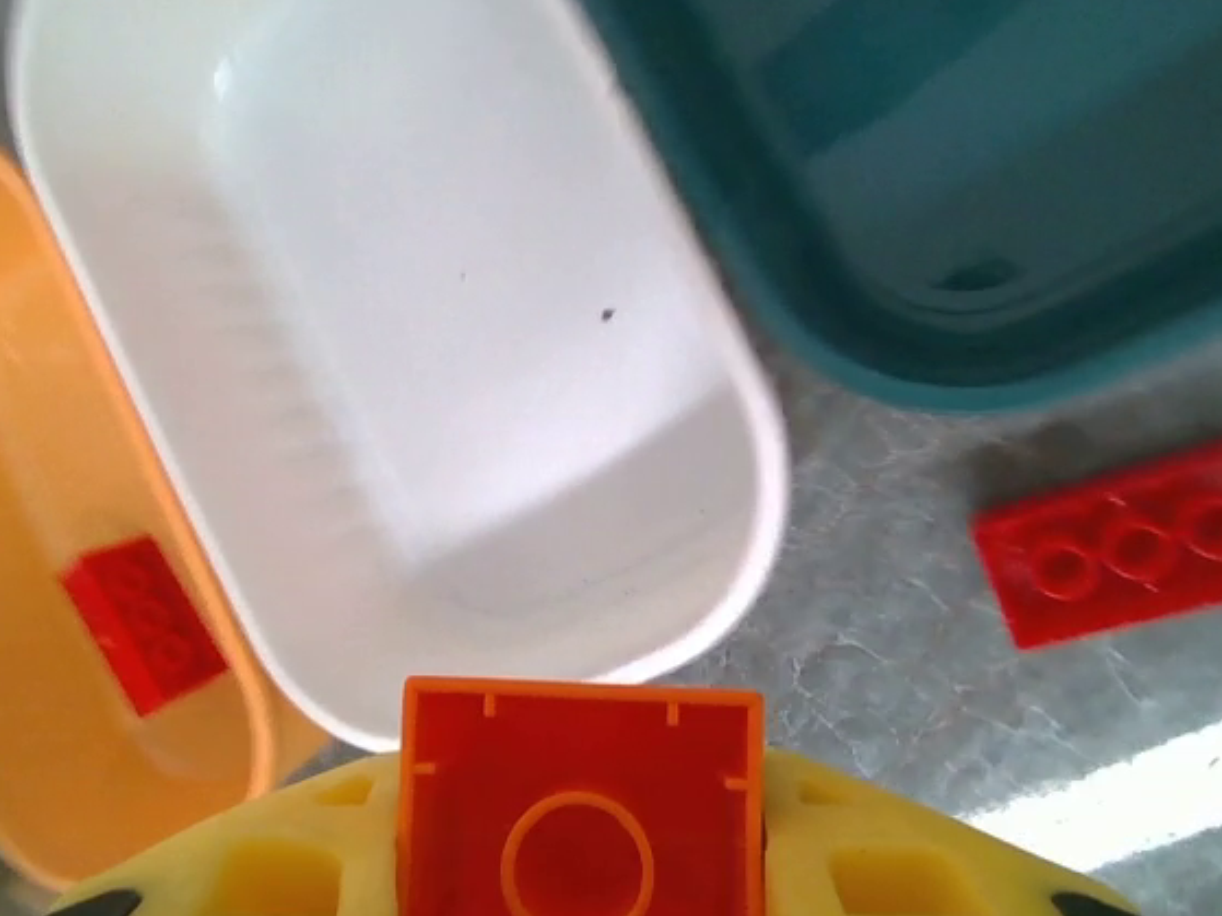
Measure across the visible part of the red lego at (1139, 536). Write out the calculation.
True size ≈ 3.4 cm
Opposite edges: (1123, 473), (1160, 617)
Apparent size = √((1160 − 1123)² + (617 − 473)²) = 149 px
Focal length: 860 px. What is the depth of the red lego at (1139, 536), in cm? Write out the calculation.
Distance from the camera = focal length × true size ÷ apparent size = 860 × 3.4 ÷ 149 = 19.6 cm
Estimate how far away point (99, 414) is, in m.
0.339
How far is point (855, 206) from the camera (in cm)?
21.7
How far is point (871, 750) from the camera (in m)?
0.244
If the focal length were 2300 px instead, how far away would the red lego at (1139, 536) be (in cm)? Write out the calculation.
Distance from the camera = focal length × true size ÷ apparent size = 2300 × 3.4 ÷ 149 = 52.5 cm
